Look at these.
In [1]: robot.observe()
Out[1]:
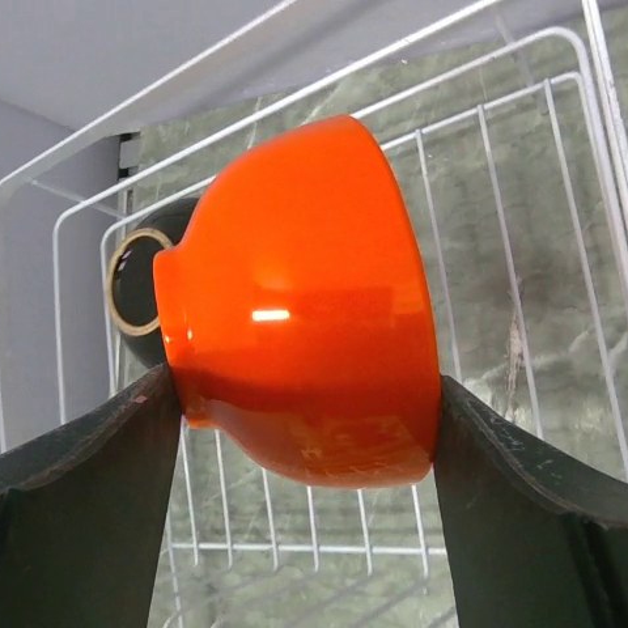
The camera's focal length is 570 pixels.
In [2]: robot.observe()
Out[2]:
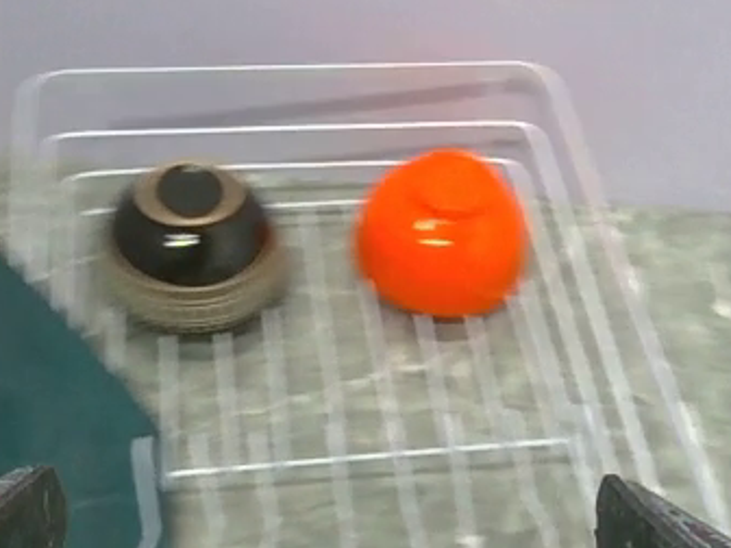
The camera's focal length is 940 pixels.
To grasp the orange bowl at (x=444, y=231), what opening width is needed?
10.5 cm
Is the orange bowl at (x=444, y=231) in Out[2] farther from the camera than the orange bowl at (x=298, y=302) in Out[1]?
yes
